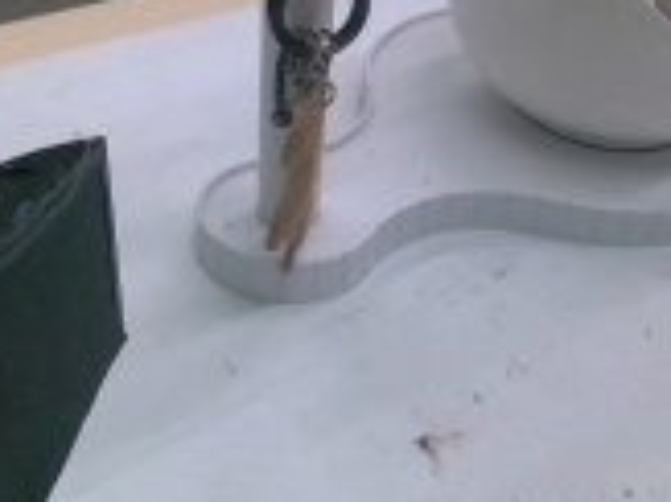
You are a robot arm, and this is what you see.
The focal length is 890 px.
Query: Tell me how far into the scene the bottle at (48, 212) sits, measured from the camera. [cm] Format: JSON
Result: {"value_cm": null}
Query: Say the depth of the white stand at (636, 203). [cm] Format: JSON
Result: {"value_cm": 30.4}
